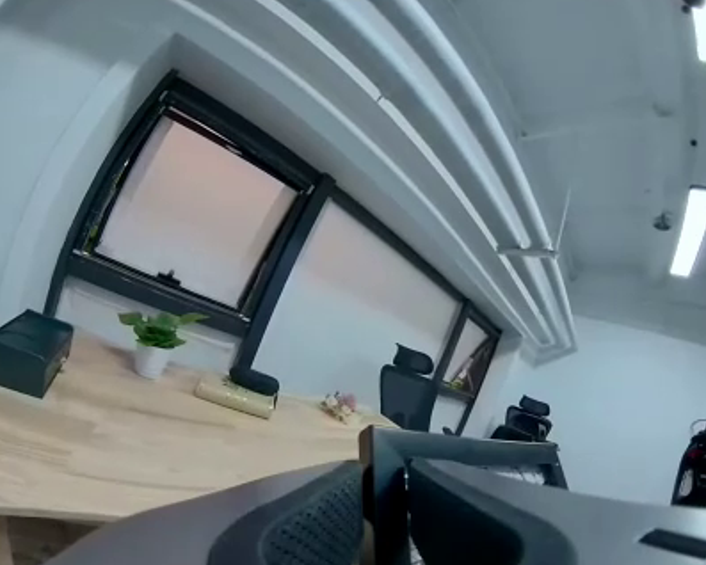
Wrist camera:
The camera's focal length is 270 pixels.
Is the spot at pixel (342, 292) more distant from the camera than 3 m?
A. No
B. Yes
A.
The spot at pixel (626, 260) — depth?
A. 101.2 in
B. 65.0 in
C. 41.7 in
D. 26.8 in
A.
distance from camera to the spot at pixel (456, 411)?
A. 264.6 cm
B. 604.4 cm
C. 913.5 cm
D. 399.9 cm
A.
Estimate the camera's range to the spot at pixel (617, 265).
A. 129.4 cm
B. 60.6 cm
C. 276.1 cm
C.
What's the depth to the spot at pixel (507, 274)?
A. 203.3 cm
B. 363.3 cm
A.
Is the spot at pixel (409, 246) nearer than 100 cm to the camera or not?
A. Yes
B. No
B.
